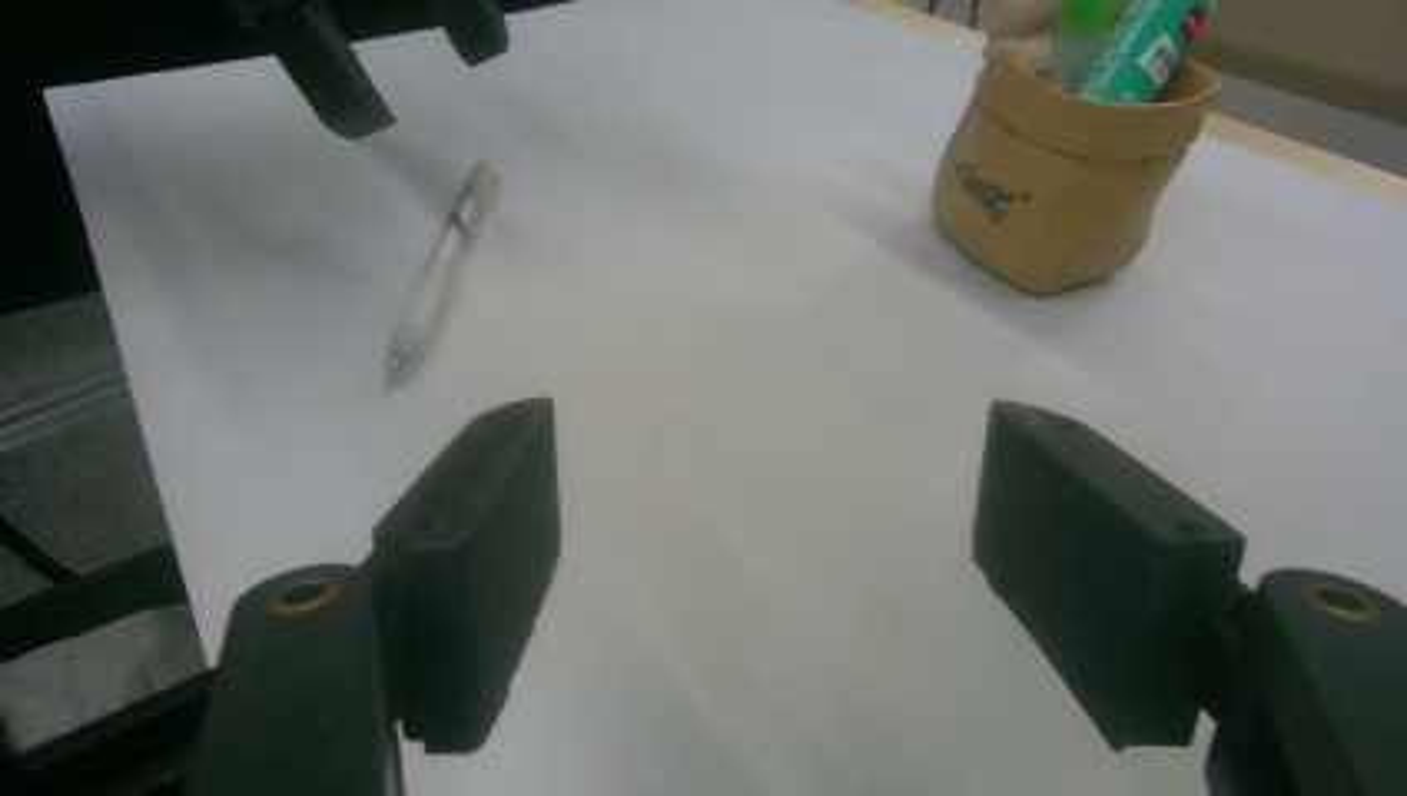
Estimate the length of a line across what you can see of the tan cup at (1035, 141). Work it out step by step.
Physical span: about 7.6 cm
Edges: (967, 107), (1157, 202)
Span in pixels = sqrt((1157 - 967)^2 + (202 - 107)^2) = 212 px
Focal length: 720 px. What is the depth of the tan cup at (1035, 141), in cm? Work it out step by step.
Distance from the camera = focal length * physical span / span in pixels = 720 * 7.6 / 212 = 25.8 cm
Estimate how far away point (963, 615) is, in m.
0.18
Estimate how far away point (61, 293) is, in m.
1.18
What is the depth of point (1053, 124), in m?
0.24
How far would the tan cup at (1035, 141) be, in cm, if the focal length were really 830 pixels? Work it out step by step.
Distance from the camera = focal length * physical span / span in pixels = 830 * 7.6 / 212 = 29.8 cm
